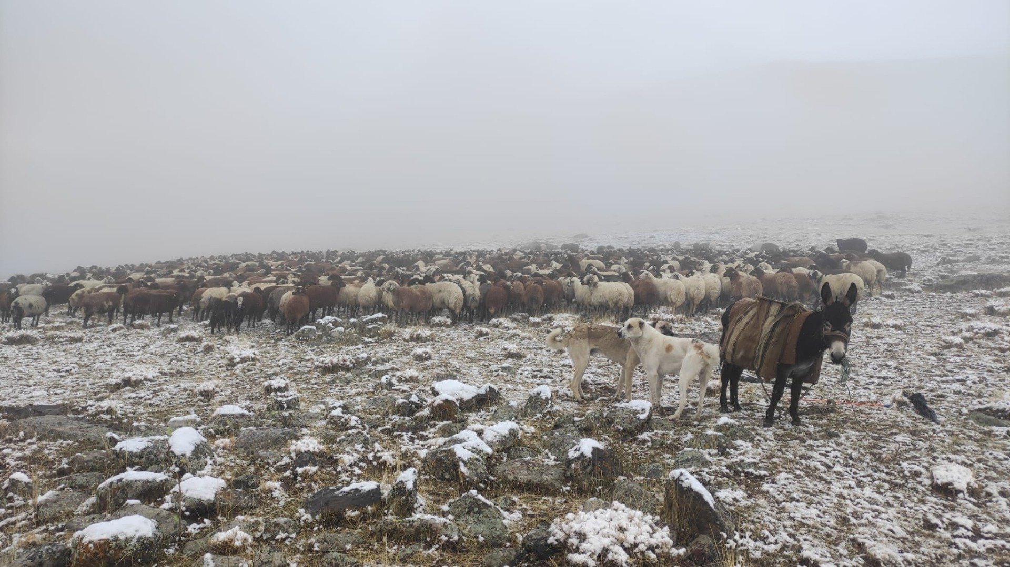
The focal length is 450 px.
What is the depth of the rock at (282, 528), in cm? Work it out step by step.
Edges: (261, 533), (299, 529)
Actual size ≈ 33.5 cm
Size in pixels = √((299 - 261)² + (533 - 529)²) = 38 px
Depth = focal length × actual size / size in pixels = 450 × 33.5 / 38 = 396.7 cm
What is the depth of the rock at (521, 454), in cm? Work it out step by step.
Edges: (506, 454), (536, 451)
Actual size ≈ 38.3 cm
Size in pixels = √((536 - 506)² + (454 - 451)²) = 30 px
Depth = focal length × actual size / size in pixels = 450 × 38.3 / 30 = 574.5 cm
